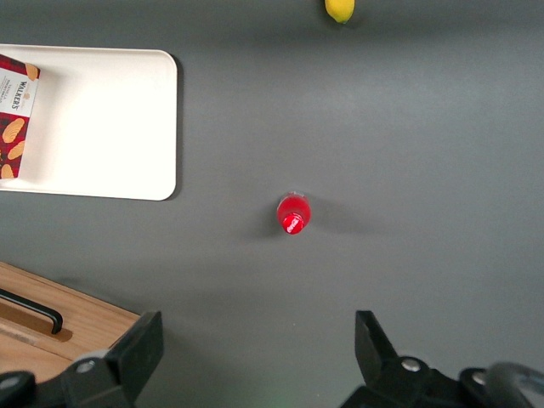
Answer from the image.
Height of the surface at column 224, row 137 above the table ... 0.0 cm
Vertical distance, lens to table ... 59.3 cm
